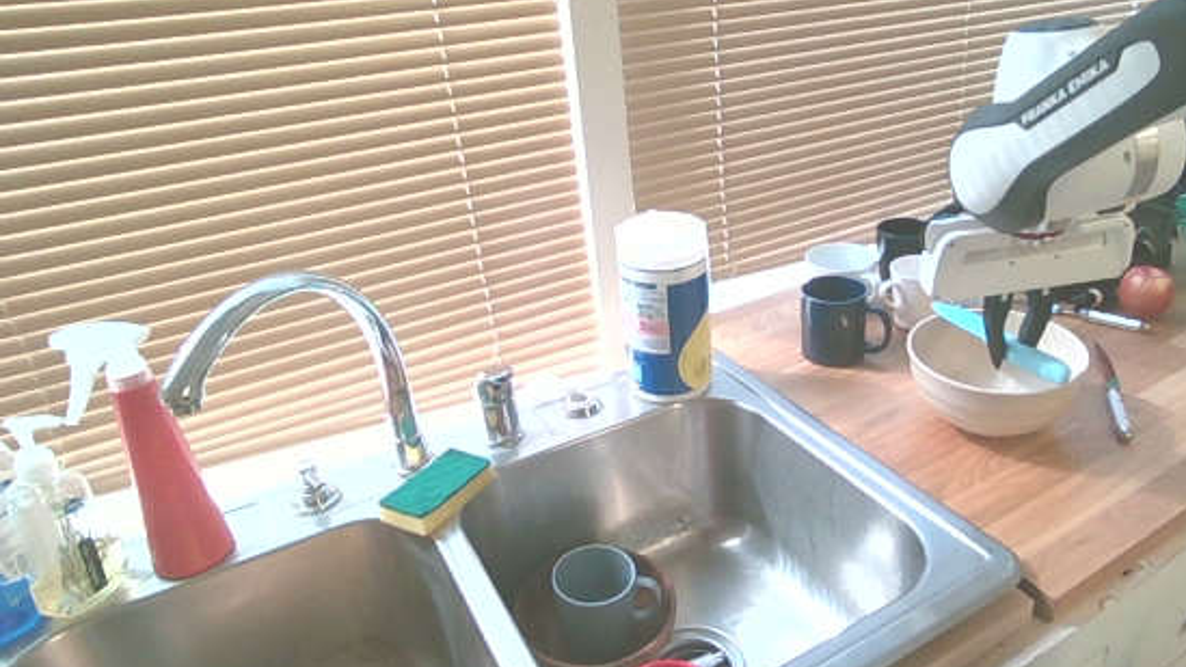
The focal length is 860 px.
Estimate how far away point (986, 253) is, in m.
0.797
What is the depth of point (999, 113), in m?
0.613
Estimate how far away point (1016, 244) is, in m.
0.796
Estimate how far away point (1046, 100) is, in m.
0.565
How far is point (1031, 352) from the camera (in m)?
0.867
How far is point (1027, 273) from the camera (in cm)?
80.9
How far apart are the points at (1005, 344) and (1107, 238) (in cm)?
13.9
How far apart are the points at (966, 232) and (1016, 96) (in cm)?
13.1
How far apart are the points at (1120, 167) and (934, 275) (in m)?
0.209
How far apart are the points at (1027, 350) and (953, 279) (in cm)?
13.2
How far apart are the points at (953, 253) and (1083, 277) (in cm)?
13.7
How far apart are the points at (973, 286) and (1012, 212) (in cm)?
19.7
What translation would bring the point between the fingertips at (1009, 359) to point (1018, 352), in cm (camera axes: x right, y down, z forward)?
0.9, -0.7, 0.0
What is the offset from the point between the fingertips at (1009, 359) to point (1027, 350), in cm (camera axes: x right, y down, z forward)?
1.1, -1.0, -1.8
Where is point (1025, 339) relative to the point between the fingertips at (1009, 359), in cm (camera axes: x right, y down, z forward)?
0.8, -2.1, -2.0
